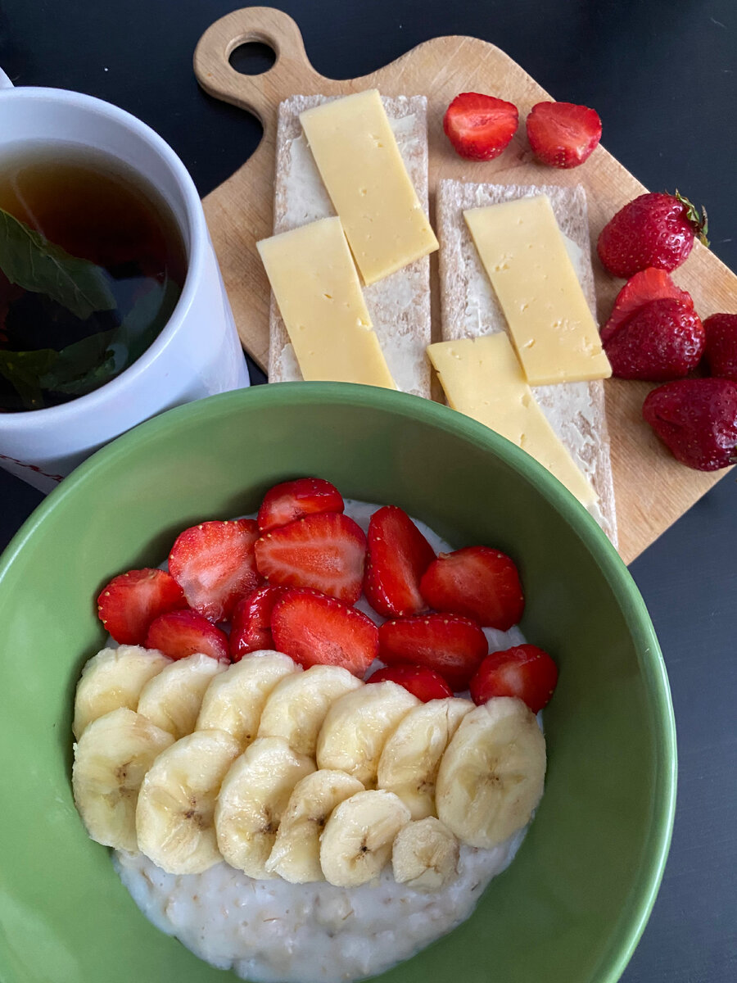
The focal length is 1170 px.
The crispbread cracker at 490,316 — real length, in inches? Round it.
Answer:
5 in
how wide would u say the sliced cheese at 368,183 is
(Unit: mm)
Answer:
27 mm
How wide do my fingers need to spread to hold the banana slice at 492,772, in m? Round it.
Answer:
0.03 m
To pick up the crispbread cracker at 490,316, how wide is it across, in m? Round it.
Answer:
0.05 m
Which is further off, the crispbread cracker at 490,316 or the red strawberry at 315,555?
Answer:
the crispbread cracker
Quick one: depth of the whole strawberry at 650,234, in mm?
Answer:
387 mm
